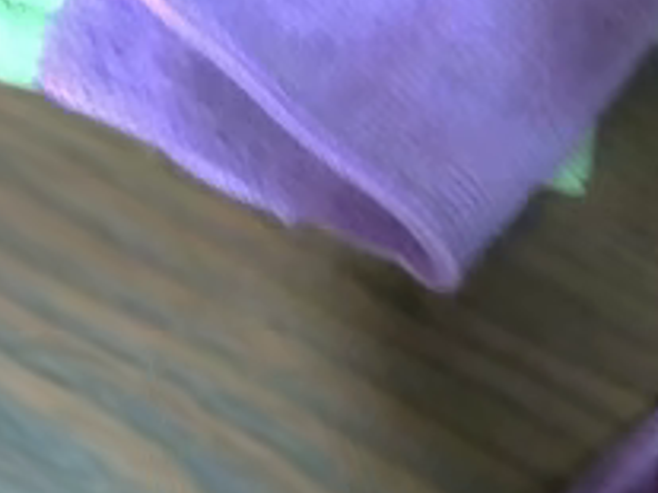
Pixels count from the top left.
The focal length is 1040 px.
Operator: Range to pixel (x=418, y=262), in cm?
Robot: 19.8 cm
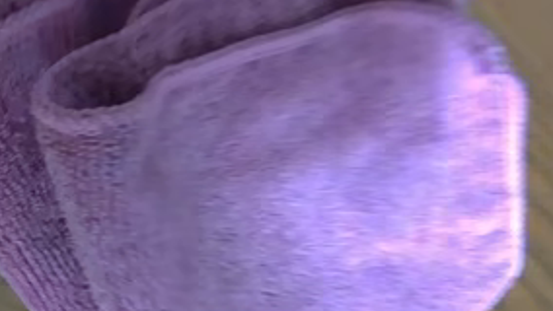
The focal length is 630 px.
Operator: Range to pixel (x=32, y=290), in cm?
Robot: 13.8 cm
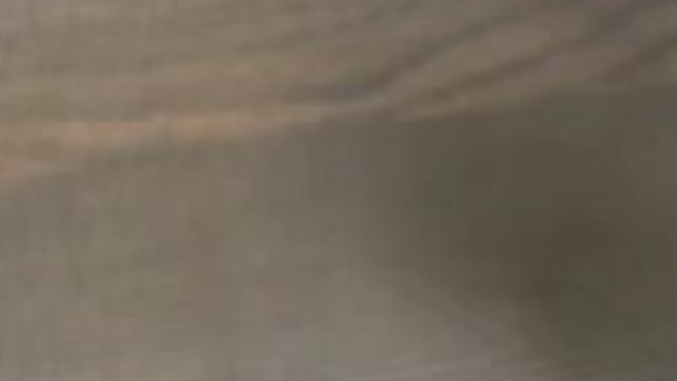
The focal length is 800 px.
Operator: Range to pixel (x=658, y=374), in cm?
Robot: 29.9 cm
